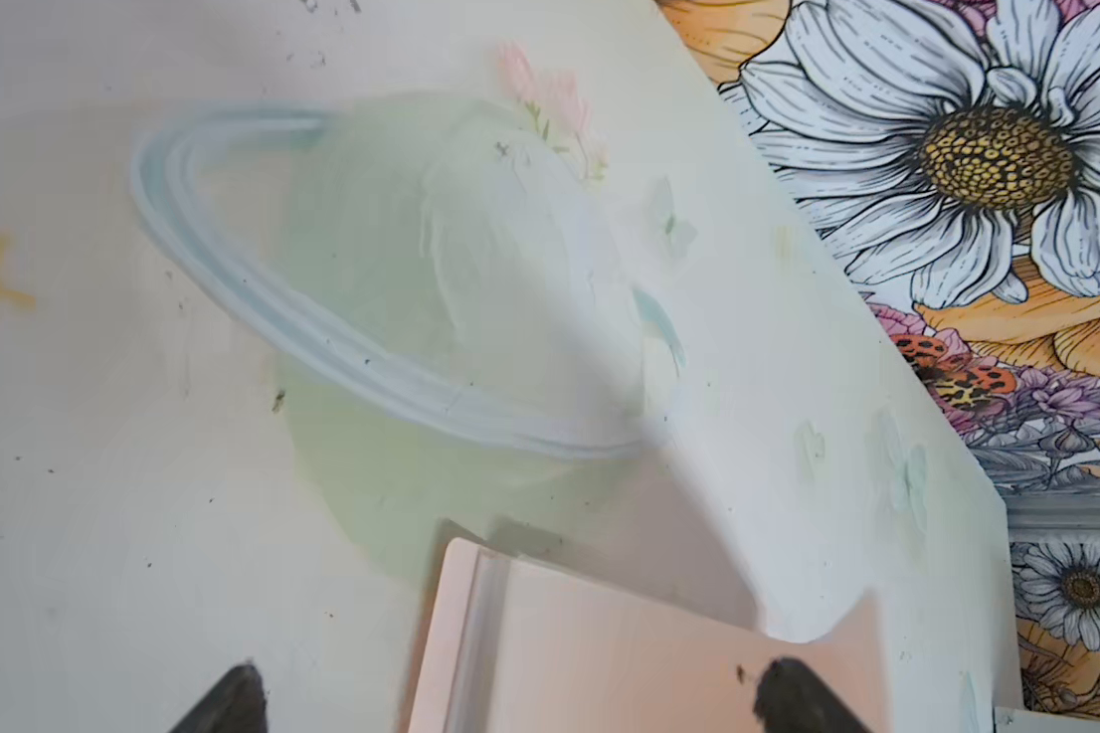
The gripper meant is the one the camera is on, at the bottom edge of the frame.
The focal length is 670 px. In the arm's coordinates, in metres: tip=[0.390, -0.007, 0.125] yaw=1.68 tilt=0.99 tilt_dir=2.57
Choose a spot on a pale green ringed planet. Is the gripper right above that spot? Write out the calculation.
Pale green ringed planet: at (438, 287)
Where the gripper would land: (220, 609)
Offset right in the image ≈ 0.070 m
Offset up in the image ≈ 0.099 m
Image right, in the arm's axes = (cos(yaw), sin(yaw)) = (cos(1.68), sin(1.68)) = (-0.109, 0.994)
Image up, in the arm's axes = (-sin(yaw), cos(yaw)) = (-0.994, -0.109)
Move = offset right × image right + offset up × image up = 0.070 × (-0.109, 0.994) + 0.099 × (-0.994, -0.109) = (-0.106, 0.059) m
Goal = tip + move = (0.390, -0.007) + (-0.106, 0.059) = (0.284, 0.052) m
Length of the move = √((-0.106)² + 0.059²) = 0.121 m
Lined up (within 0.02 m)? 0.121 ≥ 0.02, so no
